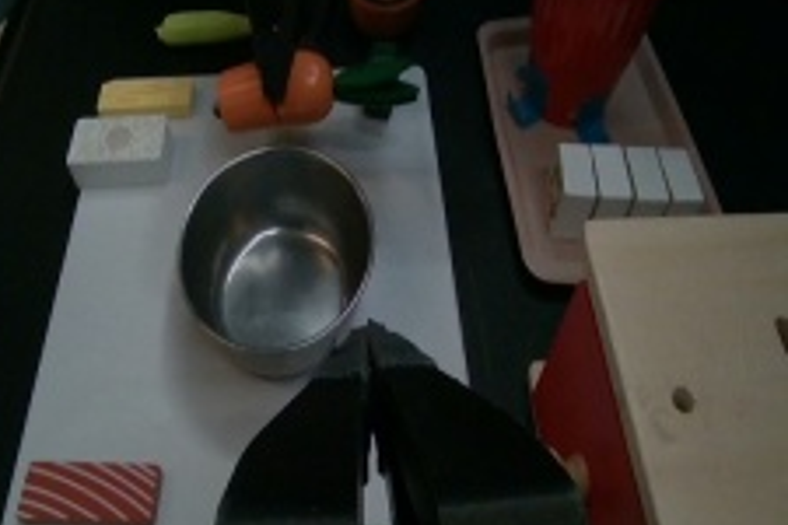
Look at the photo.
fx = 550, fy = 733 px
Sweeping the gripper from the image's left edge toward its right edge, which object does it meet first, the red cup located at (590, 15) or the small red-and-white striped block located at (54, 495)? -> the small red-and-white striped block
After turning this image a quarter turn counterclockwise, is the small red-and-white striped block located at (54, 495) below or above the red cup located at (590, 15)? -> below
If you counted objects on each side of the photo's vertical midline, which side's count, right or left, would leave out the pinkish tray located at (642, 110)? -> left
